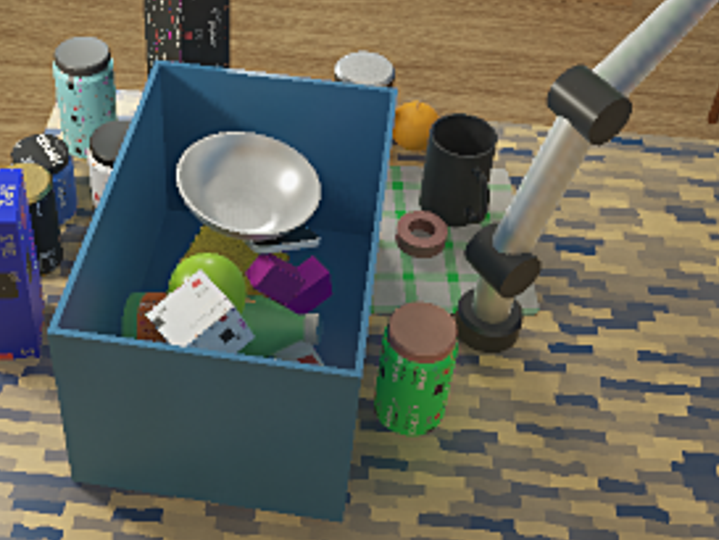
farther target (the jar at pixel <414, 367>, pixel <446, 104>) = Pixel <446, 104>.
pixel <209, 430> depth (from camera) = 0.99m.
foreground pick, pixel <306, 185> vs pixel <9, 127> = Pixel <306, 185>.
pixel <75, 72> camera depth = 1.29m.
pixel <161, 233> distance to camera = 1.31m.
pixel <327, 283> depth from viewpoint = 1.17m.
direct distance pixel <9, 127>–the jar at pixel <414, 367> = 1.95m.
